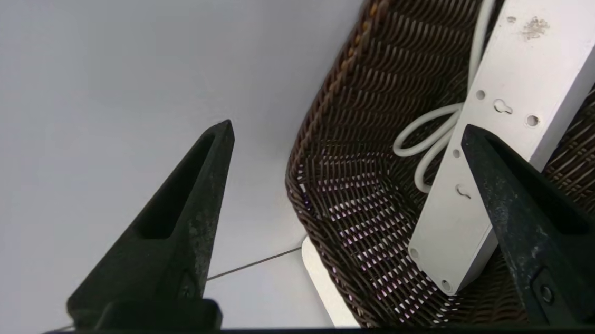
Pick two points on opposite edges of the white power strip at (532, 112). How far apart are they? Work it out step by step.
Real size ≈ 5.4 cm
Edge pixels: (475, 77), (564, 131)
Apparent size = √((564 - 475)² + (131 - 77)²) = 104 px
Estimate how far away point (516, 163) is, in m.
0.098
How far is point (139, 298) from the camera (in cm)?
6.2
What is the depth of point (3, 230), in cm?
23.1
